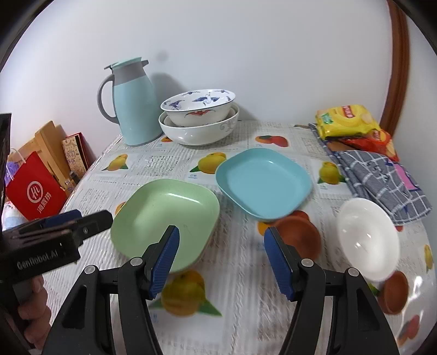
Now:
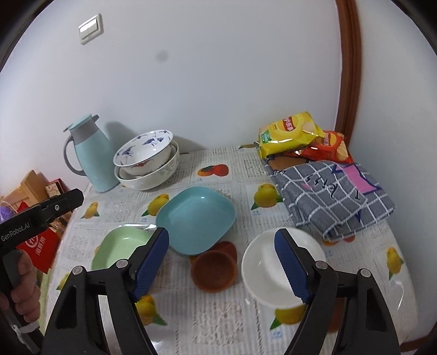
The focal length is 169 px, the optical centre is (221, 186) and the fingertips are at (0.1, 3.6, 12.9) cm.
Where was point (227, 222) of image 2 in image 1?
[302, 190]
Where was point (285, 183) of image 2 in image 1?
[351, 162]
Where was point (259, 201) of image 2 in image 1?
[324, 177]
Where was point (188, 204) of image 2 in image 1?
[251, 166]
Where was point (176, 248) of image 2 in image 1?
[244, 209]
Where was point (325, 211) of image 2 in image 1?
[390, 193]
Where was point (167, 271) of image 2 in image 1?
[224, 241]
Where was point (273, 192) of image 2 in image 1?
[336, 172]
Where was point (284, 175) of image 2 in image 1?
[350, 155]
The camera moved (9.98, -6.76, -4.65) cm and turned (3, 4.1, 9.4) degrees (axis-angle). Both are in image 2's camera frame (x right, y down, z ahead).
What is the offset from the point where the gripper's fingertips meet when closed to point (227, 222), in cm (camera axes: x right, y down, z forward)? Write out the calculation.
Same point in image 1: (302, 190)
Lens distortion: too large to triangulate
Estimated depth ≈ 31.2 cm
Right of the camera ≈ 1.0 cm
Down from the camera ≈ 6.8 cm
From the fingertips = (right, down, depth) - fingertips = (1.0, 6.8, 31.2) - (0.1, 3.6, 12.9) = (0.9, 3.2, 18.3) cm
Between the fingers? no
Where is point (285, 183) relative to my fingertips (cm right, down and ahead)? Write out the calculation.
Same point in image 1: (351, 162)
Lens distortion: too large to triangulate
Estimated depth ≈ 32.6 cm
Right of the camera ≈ 12.9 cm
Down from the camera ≈ -0.5 cm
From the fingertips = (right, down, depth) - fingertips = (12.9, -0.5, 32.6) - (0.1, 3.6, 12.9) = (12.8, -4.1, 19.7) cm
Between the fingers? no
